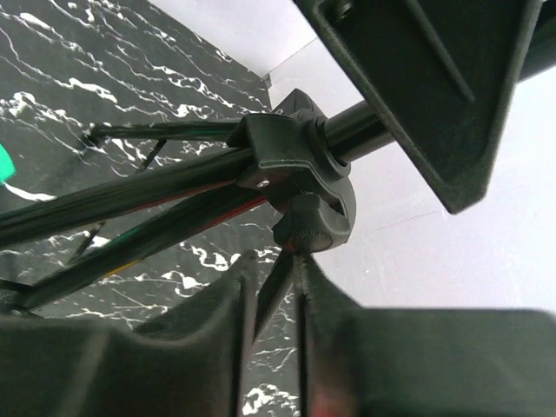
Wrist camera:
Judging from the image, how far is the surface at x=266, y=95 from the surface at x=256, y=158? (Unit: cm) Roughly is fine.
67 centimeters
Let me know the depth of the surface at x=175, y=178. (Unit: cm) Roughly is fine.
13 centimeters
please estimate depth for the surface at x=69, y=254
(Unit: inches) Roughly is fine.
13 inches
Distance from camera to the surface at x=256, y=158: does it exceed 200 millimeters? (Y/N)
N
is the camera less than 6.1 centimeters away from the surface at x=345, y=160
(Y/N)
N
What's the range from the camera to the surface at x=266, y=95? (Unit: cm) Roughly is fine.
75 centimeters
